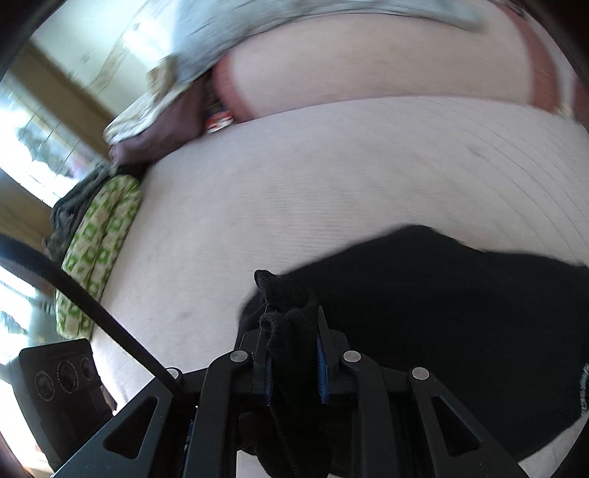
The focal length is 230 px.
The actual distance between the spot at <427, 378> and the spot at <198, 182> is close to 42.7 cm.
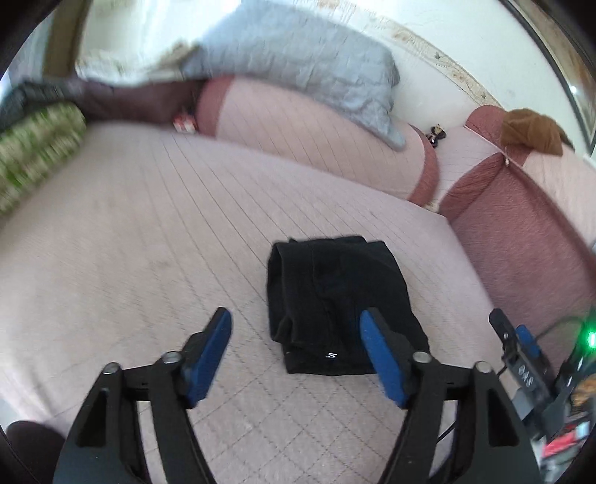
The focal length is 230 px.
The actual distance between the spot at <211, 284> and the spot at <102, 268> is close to 14.6 cm.
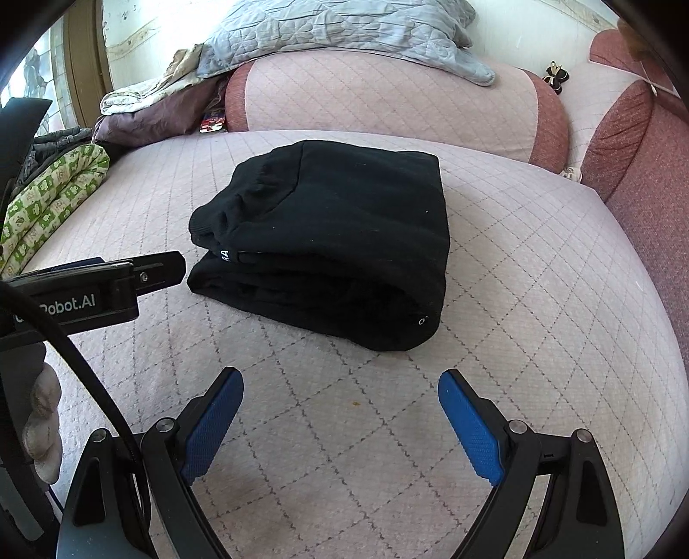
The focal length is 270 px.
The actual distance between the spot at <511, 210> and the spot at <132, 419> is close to 39.3 cm.
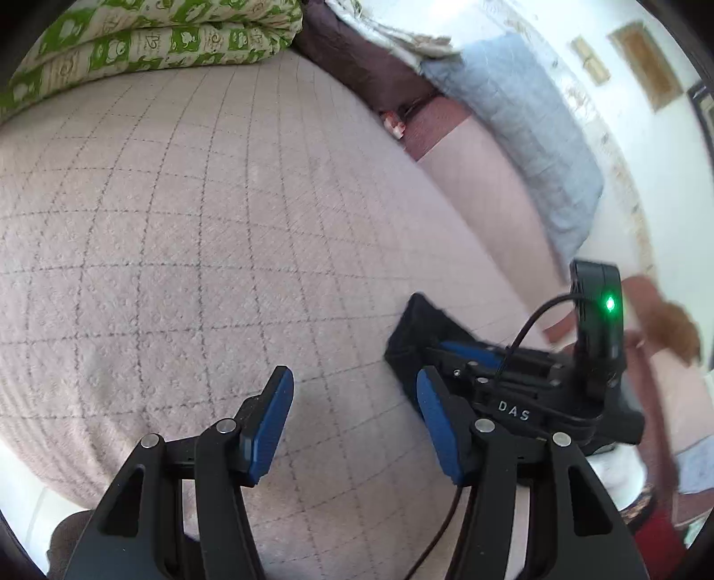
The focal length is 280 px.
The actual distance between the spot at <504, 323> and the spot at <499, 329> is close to 5.0 cm.
